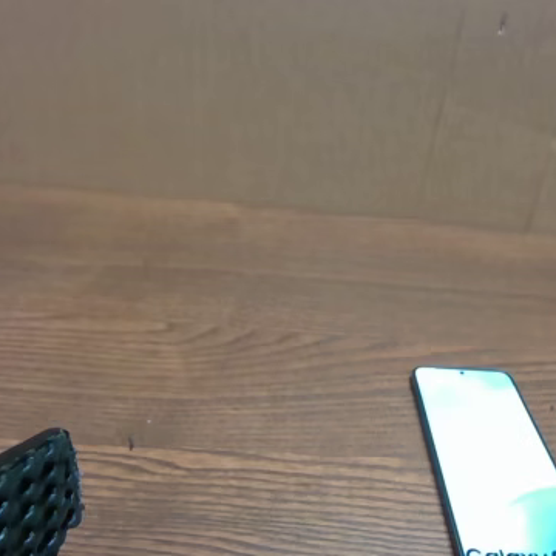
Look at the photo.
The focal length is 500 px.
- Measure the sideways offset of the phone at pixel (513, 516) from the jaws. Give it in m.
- 0.105 m right
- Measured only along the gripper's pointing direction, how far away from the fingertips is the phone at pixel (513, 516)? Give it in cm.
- 11.6 cm
